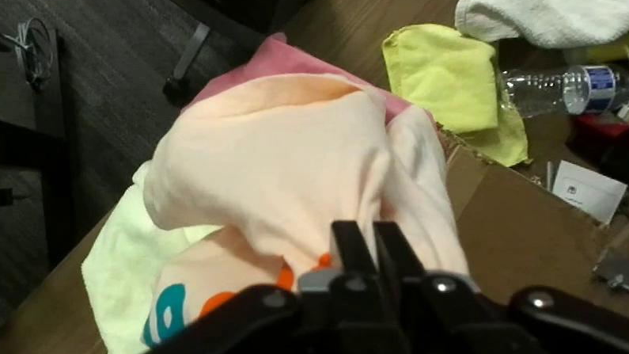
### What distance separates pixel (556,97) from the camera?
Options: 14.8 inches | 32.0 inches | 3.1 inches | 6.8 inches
32.0 inches

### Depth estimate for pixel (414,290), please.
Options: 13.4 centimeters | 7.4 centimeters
13.4 centimeters

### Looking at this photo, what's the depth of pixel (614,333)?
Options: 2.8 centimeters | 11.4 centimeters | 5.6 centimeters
11.4 centimeters

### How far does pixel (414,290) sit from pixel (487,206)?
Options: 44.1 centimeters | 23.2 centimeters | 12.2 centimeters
44.1 centimeters

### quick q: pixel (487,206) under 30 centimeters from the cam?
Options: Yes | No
No

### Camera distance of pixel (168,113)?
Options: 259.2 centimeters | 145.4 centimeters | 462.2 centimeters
145.4 centimeters

